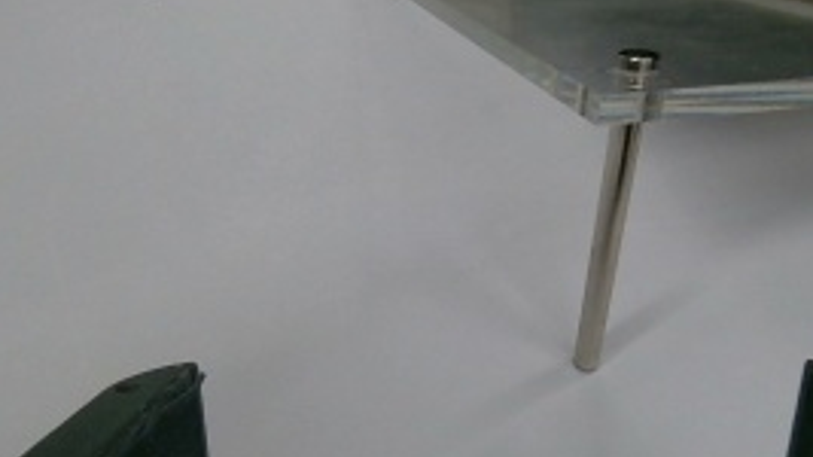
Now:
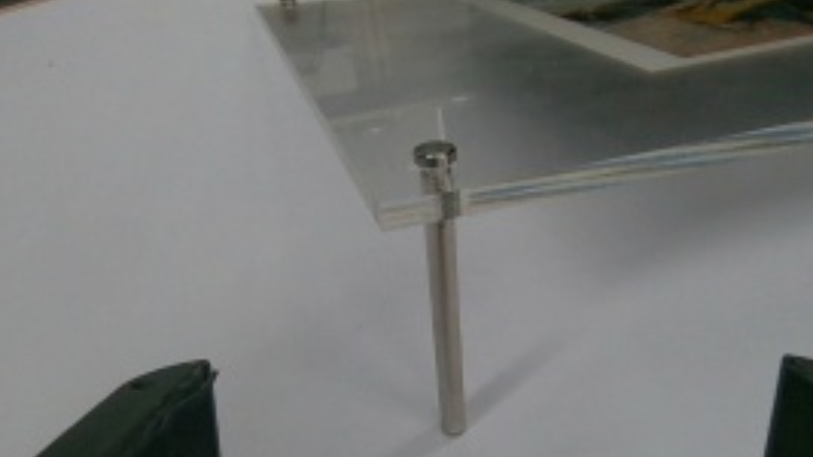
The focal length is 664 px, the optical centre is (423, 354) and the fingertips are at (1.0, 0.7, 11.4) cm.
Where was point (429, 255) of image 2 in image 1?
[607, 166]
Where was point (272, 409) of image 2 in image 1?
[393, 336]
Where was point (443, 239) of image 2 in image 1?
[628, 148]
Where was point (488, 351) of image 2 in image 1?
[629, 290]
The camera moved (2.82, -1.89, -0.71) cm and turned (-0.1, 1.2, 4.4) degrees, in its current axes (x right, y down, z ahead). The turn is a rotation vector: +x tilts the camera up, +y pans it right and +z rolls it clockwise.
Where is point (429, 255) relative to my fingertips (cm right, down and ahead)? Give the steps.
Match in image 1: (607, 166)
Lens distortion: small
Without the rotation = (607, 166) rotated by (0.1, -1.2, -4.4) degrees = (577, 153)
Shift in x = 577 - 429 = 148 px
Pixels from centre = 577 - 423 = 154 px
Depth = (focal length · move right - pixels from centre · move ahead) / shift = (664 · 2.82 - 154 · (-0.71)) / 148 = (1872.48 - (-109.34)) / 148 = 1981.82 / 148 = 13.4 cm
Right of the camera = (x - centre x) · depth / focal length = (429 - 423) · 13.4 / 664 = 0.1 cm
Down from the camera = (y - centre y) · depth / focal length = (255 - 354) · 13.4 / 664 = -2.0 cm
From the fingertips = (right, down, depth) - fingertips = (0.1, -2.0, 13.4) - (1.0, 0.7, 11.4) = (-0.9, -2.7, 2.0) cm
Between the fingers? no
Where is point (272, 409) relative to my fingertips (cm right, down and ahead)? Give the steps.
Match in image 1: (393, 336)
Lens distortion: small
Without the rotation = (393, 336) rotated by (0.1, -1.2, -4.4) degrees = (378, 338)
Shift in x = 378 - 272 = 106 px
Pixels from centre = 378 - 423 = -45 px
Depth = (focal length · move right - pixels from centre · move ahead) / shift = (664 · 2.82 - (-45) · (-0.71)) / 106 = (1872.48 - 31.95) / 106 = 1840.53 / 106 = 17.4 cm
Right of the camera = (x - centre x) · depth / focal length = (272 - 423) · 17.4 / 664 = -4.0 cm
Down from the camera = (y - centre y) · depth / focal length = (409 - 354) · 17.4 / 664 = 1.4 cm
From the fingertips = (right, down, depth) - fingertips = (-4.0, 1.4, 17.4) - (1.0, 0.7, 11.4) = (-5.0, 0.7, 6.0) cm
Between the fingers? no
